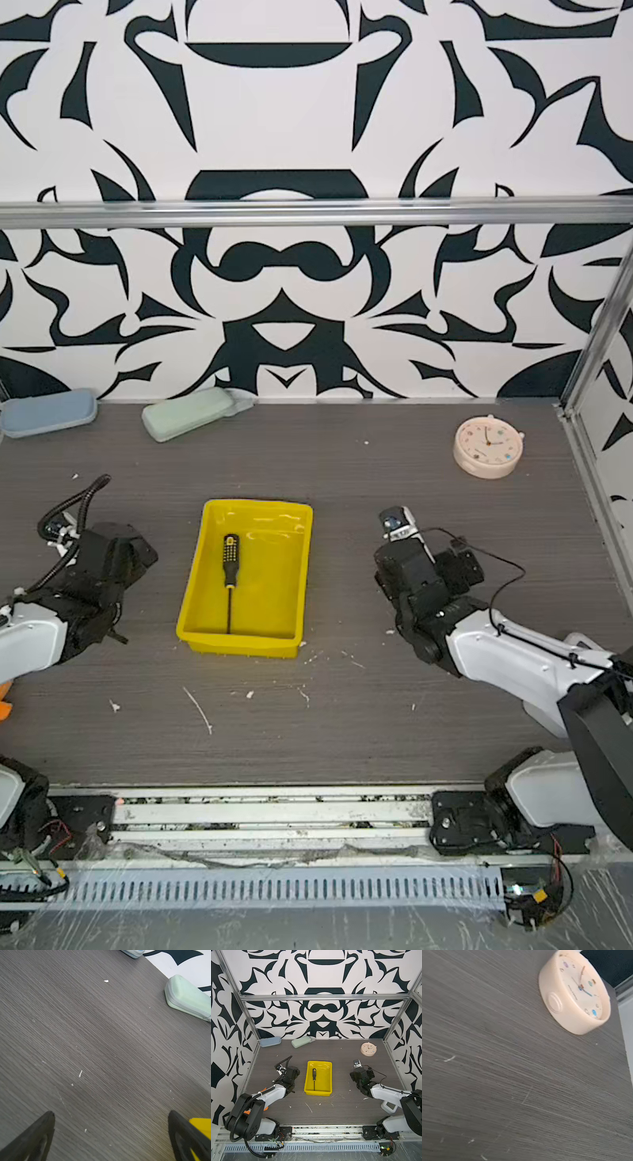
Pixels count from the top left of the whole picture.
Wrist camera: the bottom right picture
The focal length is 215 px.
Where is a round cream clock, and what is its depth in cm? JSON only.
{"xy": [575, 991], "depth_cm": 30.2}
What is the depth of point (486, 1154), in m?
0.182
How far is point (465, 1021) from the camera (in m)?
0.217
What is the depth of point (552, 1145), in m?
0.225
